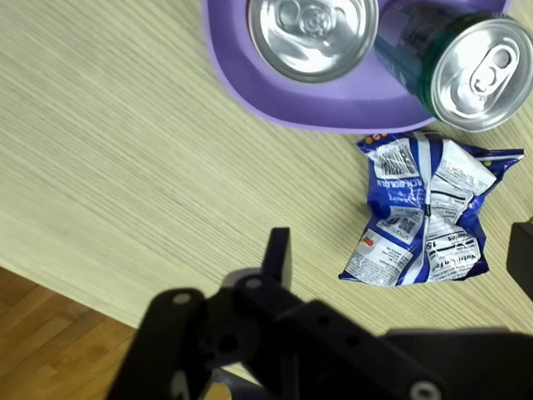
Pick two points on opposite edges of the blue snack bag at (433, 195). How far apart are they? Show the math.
Actual size ≈ 10.8 cm
Opposite edges: (422, 282), (441, 140)
Size in the image = √((441 - 422)² + (282 - 140)²) = 143 px
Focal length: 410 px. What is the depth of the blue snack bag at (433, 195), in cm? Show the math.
Distance = focal length · actual size / size in the image = 410 · 10.8 / 143 = 31.0 cm
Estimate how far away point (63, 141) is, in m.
0.293
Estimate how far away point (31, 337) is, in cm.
137.7
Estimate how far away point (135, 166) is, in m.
0.311
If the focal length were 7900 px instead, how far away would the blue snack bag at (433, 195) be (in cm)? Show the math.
Distance = focal length · actual size / size in the image = 7900 · 10.8 / 143 = 596.6 cm
